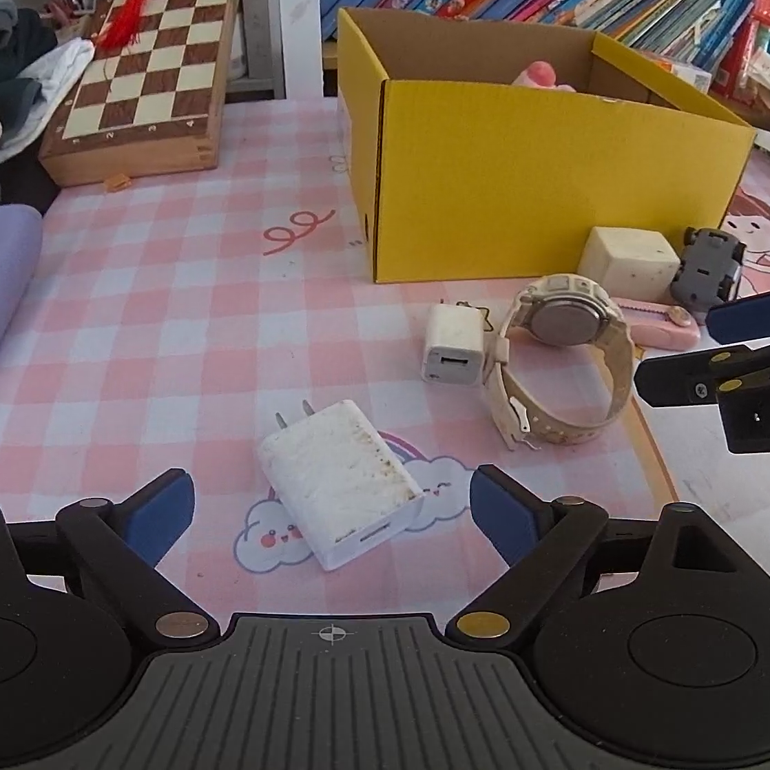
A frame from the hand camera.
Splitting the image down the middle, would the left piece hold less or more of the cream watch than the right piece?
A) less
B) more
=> A
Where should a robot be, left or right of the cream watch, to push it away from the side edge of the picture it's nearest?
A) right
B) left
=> A
